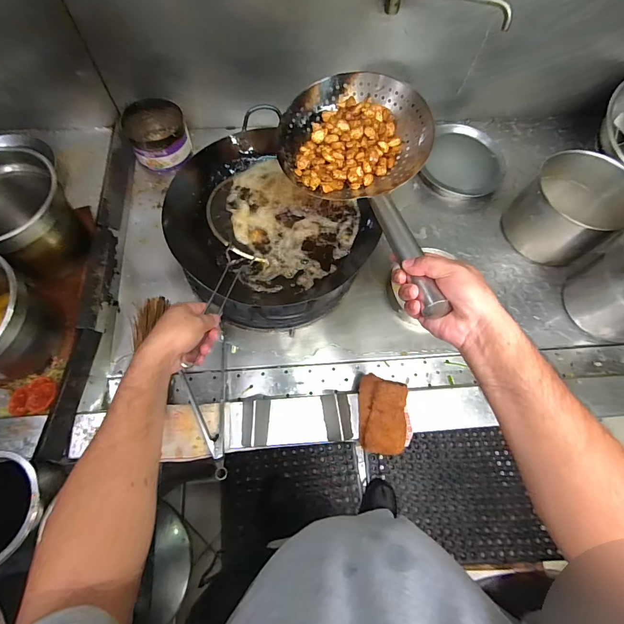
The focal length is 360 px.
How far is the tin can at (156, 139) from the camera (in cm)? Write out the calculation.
Edges: (157, 98), (157, 172)
Real size ~ 20.0 cm
Size in pixels = 172 - 98 = 74 px
Distance from the camera = focal length * real size / size in pixels = 360 * 20.0 / 74 = 97.3 cm
